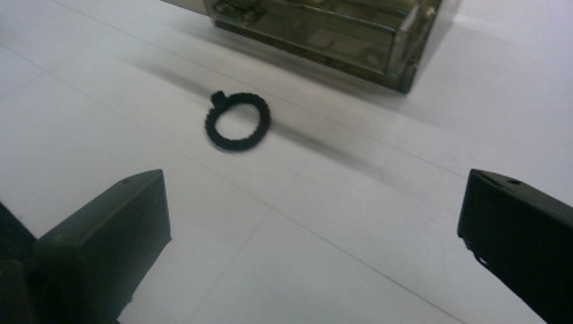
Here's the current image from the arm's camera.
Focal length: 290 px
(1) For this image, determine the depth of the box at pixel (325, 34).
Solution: Around 0.179 m.
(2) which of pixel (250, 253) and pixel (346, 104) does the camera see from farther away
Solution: Pixel (346, 104).
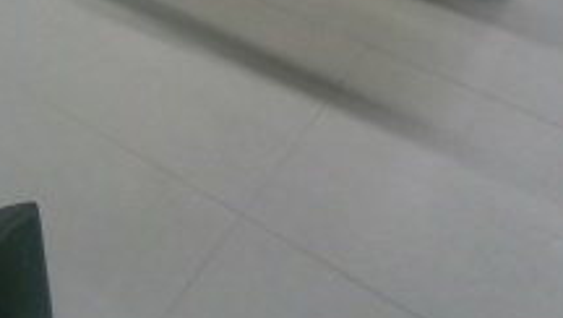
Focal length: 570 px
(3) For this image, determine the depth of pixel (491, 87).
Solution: Around 0.223 m.
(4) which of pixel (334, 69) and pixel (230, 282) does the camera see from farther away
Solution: Pixel (334, 69).
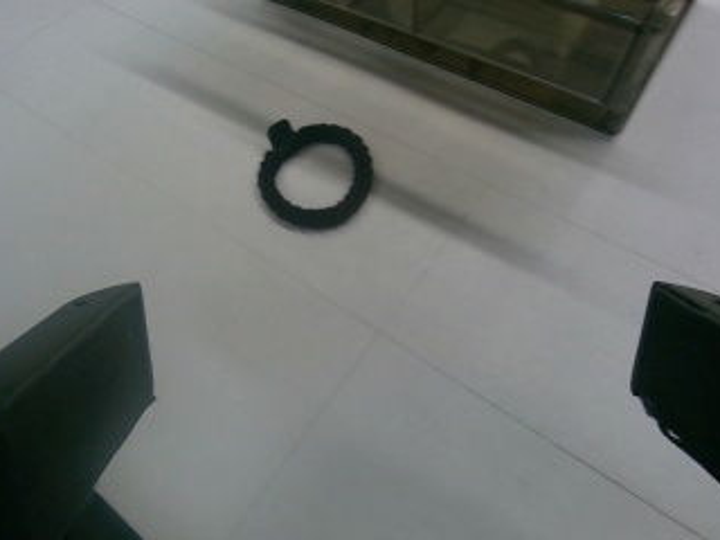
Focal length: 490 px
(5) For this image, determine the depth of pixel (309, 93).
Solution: Around 0.270 m.
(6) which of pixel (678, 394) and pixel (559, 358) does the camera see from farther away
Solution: Pixel (559, 358).
